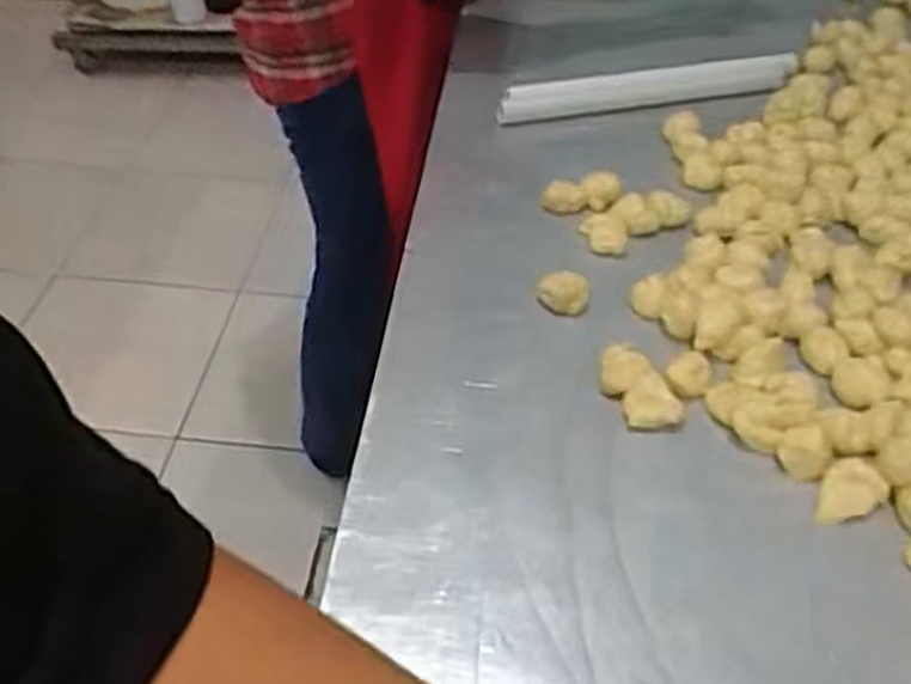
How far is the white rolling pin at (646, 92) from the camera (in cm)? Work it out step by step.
Endpoints: (498, 107), (793, 68)
Real size: about 26.6 cm
Size in pixels = sqrt((793 - 498)^2 + (107 - 68)^2) = 298 px
Focal length: about 910 px
Depth = focal length * real size / size in pixels = 910 * 26.6 / 298 = 81.2 cm
